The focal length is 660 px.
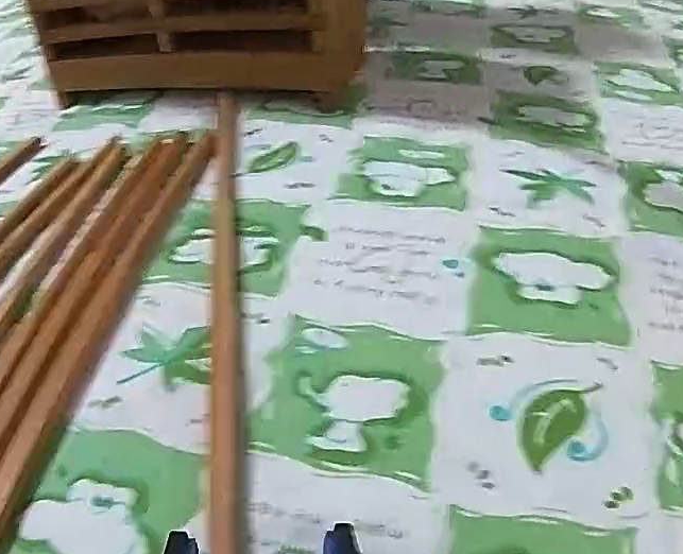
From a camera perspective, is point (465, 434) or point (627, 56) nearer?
point (465, 434)

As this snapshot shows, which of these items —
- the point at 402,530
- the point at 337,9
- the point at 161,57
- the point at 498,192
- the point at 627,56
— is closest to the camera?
the point at 402,530

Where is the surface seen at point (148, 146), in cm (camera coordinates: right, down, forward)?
(-7.2, -5.1, 24.0)

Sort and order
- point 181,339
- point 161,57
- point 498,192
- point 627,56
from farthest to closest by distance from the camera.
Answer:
point 627,56 → point 161,57 → point 498,192 → point 181,339

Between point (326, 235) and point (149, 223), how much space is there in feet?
0.191

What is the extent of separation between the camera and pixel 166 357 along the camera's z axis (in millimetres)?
163

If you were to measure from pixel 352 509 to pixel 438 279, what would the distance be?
0.240ft

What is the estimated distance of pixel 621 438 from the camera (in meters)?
0.136

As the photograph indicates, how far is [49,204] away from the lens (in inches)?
8.62

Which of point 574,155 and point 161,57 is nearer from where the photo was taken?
point 574,155

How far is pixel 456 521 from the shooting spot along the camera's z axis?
0.124m

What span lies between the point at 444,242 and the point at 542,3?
0.239 metres

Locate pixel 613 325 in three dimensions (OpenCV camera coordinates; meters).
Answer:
(0.072, 0.010, 0.161)

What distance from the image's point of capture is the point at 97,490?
13.3 centimetres

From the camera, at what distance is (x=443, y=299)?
0.172 m

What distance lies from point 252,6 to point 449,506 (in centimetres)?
20.1

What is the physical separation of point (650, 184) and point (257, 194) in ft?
0.441

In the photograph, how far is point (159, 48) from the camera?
264 millimetres

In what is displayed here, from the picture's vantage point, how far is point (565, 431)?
0.138m

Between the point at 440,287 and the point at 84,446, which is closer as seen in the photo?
the point at 84,446

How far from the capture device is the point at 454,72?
0.913 feet

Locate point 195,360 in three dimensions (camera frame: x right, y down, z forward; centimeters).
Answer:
(-3.7, 2.1, 16.1)

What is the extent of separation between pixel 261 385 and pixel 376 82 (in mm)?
168
